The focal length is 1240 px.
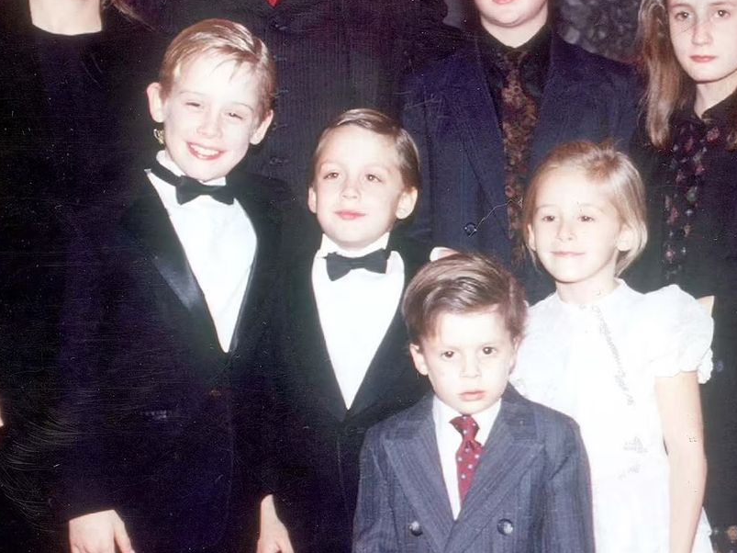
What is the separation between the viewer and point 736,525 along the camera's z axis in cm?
211

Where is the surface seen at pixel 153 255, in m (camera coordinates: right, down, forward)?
(-0.40, -0.04, 2.32)

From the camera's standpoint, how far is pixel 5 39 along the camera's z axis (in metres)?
2.40

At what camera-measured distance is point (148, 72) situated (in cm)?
233

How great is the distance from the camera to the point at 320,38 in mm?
2271

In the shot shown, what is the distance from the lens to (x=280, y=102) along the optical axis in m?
2.27

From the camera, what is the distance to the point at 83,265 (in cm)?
235

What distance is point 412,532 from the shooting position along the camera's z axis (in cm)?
220

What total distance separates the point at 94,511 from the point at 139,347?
1.07 feet

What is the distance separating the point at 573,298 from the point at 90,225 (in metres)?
0.91

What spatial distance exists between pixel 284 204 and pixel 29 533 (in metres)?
0.81

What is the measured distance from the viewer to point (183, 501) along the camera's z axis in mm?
2311

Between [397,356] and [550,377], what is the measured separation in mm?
272

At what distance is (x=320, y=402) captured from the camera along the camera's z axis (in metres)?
2.25

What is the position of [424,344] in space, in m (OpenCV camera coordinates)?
(0.10, 0.12, 2.21)

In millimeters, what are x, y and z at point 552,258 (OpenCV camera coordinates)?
(322, -31, 2165)

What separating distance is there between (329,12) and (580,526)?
1025 mm

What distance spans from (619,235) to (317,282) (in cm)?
54
